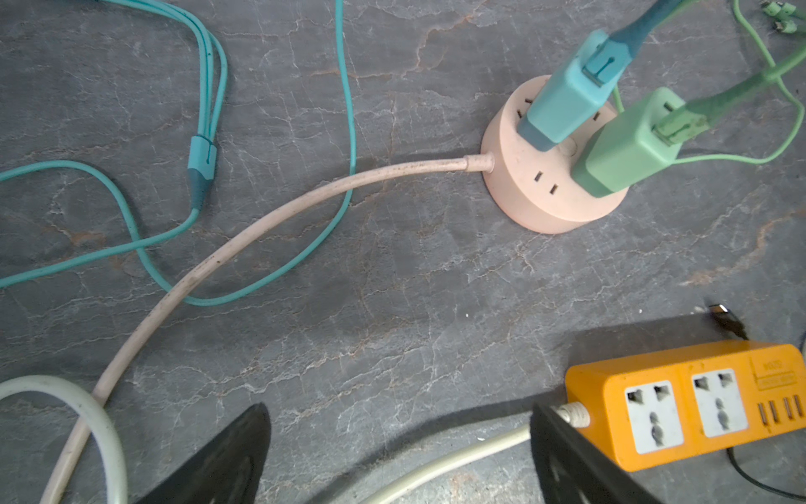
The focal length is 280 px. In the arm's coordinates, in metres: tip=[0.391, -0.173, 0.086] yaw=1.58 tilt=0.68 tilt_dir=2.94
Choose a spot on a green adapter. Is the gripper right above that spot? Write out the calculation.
Green adapter: at (625, 153)
Going straight down, the gripper lands at: (374, 371)
Gap right in the image: about 0.127 m
Gap up in the image: about 0.111 m
Image right, in the arm's axes = (cos(yaw), sin(yaw)) = (cos(1.58), sin(1.58)) = (-0.009, 1.000)
Image up, in the arm's axes = (-sin(yaw), cos(yaw)) = (-1.000, -0.009)
Move = gap right * image right + gap up * image up = 0.127 * (-0.009, 1.000) + 0.111 * (-1.000, -0.009) = (-0.112, 0.126) m
New position = tip + move = (0.391, -0.173) + (-0.112, 0.126) = (0.279, -0.047) m
Length of the move = sqrt((-0.112)^2 + 0.126^2) = 0.169 m
Lined up (within 0.02 m)? 0.169 >= 0.02, so no
